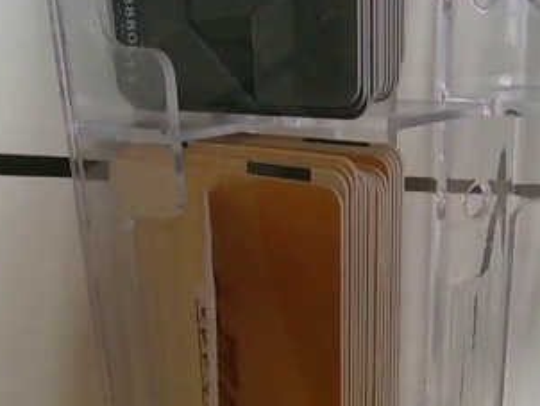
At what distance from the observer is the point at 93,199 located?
0.437 feet

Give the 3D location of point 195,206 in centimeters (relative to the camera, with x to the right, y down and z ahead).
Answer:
(-1.2, 0.1, 11.0)

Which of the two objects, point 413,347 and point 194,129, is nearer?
point 194,129

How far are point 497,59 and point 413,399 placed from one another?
0.10 m

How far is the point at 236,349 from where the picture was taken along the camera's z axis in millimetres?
119

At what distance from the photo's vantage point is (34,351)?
0.440ft

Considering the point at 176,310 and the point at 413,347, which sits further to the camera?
the point at 413,347

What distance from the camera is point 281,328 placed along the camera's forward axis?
0.11 metres

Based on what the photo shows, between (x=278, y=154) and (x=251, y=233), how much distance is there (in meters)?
0.01

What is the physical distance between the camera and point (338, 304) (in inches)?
4.14

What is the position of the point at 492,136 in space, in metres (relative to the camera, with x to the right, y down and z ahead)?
(0.062, -0.018, 0.208)

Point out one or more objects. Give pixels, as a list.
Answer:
- clear plastic box (524, 281)
- orange card (208, 353)

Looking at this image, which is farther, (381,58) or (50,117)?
(50,117)

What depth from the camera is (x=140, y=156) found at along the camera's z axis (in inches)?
4.71

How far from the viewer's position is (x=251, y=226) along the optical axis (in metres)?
0.11

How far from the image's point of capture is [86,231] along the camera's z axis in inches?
5.38

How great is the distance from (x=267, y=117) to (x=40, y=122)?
45 mm
